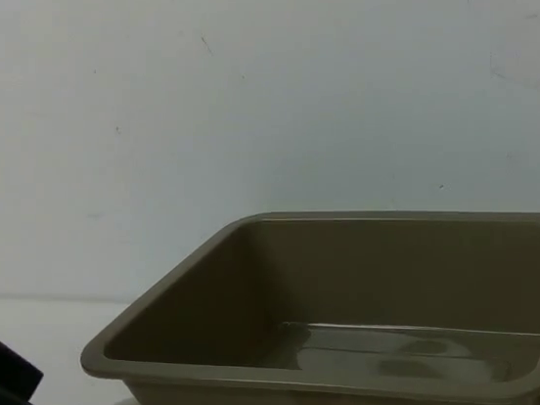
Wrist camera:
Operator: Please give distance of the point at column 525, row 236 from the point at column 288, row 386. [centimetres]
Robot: about 22.2cm
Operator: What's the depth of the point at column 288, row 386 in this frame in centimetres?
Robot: about 50.5cm
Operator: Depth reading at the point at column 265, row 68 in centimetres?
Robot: about 69.0cm
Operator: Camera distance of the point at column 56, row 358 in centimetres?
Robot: about 80.8cm
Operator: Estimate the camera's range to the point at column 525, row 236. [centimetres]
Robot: about 61.8cm
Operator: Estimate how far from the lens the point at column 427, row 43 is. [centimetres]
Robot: about 62.1cm
